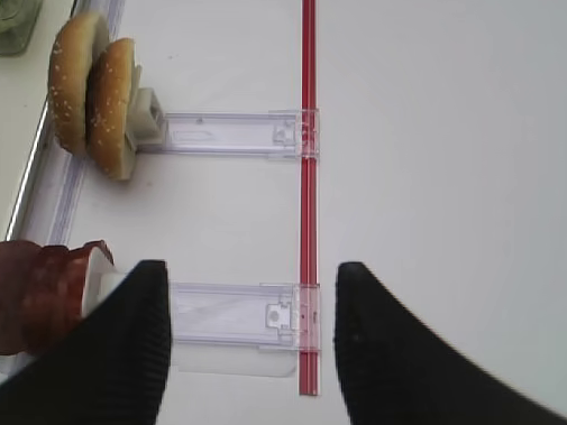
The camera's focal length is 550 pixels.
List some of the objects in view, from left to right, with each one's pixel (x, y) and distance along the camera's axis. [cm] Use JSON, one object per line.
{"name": "sesame burger bun", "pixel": [79, 43], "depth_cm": 32.1}
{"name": "sesame burger bun", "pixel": [112, 86], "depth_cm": 32.1}
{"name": "clear plastic rail", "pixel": [279, 134], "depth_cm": 39.4}

